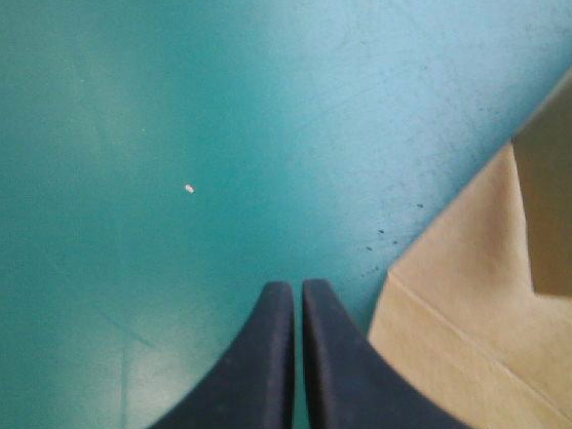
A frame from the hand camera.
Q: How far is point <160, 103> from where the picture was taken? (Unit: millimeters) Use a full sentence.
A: Point <160, 103> sits 353 millimetres from the camera.
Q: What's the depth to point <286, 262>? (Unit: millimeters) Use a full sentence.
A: The scene depth at point <286, 262> is 325 millimetres.
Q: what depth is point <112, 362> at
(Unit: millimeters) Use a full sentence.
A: The depth of point <112, 362> is 331 millimetres.
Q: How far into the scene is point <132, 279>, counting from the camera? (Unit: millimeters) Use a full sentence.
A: From the viewpoint of this photo, point <132, 279> is 337 millimetres away.
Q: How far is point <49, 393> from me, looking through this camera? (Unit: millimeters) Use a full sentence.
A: Point <49, 393> lies at roughly 333 millimetres from the camera.
